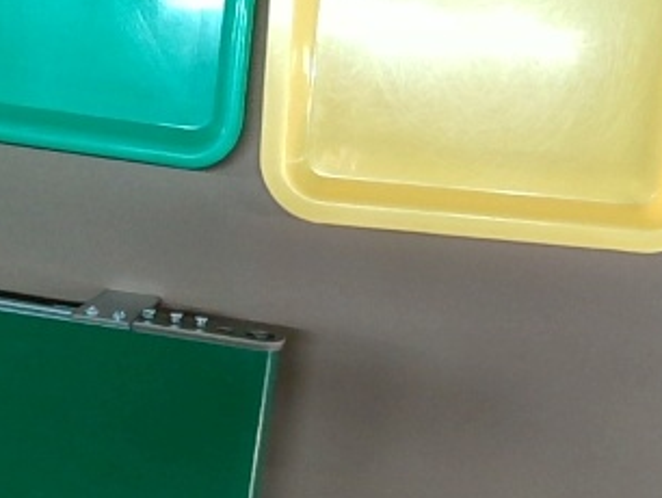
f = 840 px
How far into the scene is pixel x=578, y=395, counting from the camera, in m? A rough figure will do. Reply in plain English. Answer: Depth: 0.52 meters.
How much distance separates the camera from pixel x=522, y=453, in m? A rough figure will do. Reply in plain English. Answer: The camera is 0.53 meters from pixel x=522, y=453.
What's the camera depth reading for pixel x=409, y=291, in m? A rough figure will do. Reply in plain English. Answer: Depth: 0.52 meters.
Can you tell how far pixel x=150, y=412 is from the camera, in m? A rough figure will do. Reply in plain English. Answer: Somewhere near 0.47 meters.
